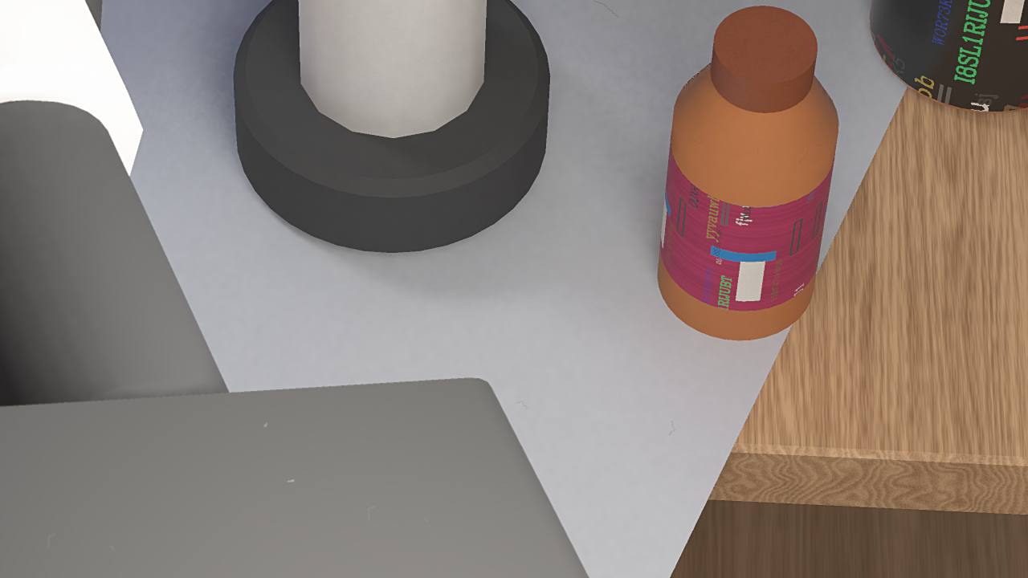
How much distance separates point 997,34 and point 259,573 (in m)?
0.582

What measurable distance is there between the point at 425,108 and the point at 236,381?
0.101 meters

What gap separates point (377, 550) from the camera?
595 mm

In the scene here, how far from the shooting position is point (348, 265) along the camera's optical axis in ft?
3.615

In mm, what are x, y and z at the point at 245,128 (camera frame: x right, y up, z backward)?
(-83, 50, -1098)

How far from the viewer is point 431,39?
105.7cm

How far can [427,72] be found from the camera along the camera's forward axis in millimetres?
1069

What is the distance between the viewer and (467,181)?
3.554ft

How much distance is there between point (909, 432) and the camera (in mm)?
1069

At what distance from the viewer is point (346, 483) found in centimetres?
60.2

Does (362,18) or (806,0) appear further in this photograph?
(806,0)

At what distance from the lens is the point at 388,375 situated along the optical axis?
42.36 inches

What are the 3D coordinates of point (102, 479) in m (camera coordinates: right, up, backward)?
(-0.067, -0.031, -0.579)

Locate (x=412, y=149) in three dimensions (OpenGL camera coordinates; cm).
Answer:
(-3.1, 4.3, -108.6)

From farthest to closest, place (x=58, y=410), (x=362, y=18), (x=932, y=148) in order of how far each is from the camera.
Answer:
(x=932, y=148), (x=362, y=18), (x=58, y=410)

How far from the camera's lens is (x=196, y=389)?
0.604m

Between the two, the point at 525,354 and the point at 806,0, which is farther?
the point at 806,0

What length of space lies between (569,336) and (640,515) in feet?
0.227

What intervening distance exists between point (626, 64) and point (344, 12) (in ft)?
0.455

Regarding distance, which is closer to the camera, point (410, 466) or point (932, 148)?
point (410, 466)

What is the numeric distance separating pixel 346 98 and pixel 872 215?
6.83 inches

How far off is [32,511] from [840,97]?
0.619 m

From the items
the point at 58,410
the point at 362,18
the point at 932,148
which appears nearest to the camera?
the point at 58,410
